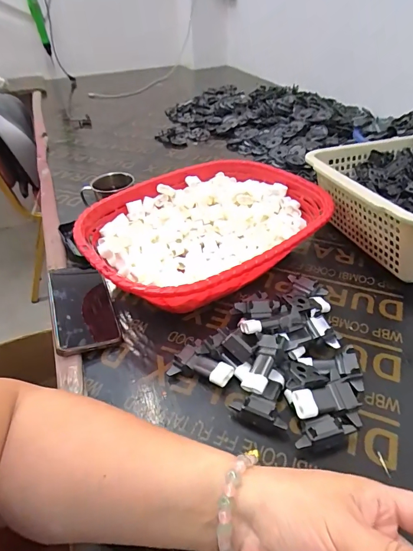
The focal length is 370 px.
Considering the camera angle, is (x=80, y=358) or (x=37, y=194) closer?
(x=80, y=358)

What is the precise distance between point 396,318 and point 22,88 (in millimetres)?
1798

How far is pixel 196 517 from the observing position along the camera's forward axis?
24.5 centimetres

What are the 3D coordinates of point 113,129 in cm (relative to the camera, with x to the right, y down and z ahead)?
(-26.7, -42.0, 105.9)

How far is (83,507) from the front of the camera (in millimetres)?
269

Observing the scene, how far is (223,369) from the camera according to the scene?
1.296 feet

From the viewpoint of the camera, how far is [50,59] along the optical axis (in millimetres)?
1832

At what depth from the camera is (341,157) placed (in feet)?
2.08

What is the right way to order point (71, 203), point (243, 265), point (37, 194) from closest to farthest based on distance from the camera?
1. point (243, 265)
2. point (71, 203)
3. point (37, 194)

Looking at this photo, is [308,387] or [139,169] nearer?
[308,387]

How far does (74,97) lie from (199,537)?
1714 mm

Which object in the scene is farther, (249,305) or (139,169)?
(139,169)

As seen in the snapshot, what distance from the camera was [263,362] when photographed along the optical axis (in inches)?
15.27

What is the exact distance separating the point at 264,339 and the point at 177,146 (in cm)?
70.9

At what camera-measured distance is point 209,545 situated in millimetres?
249

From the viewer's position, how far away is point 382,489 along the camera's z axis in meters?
0.24

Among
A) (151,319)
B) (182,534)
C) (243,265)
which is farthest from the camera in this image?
(151,319)

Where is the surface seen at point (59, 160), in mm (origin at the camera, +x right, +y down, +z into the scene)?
(-378, -298, 951)

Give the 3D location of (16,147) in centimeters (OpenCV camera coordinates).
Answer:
(-66.9, -45.1, 129.4)

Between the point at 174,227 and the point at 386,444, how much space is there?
0.40 m

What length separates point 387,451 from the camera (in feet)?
1.12

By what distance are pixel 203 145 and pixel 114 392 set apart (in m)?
0.75

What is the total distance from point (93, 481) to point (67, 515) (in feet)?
0.12
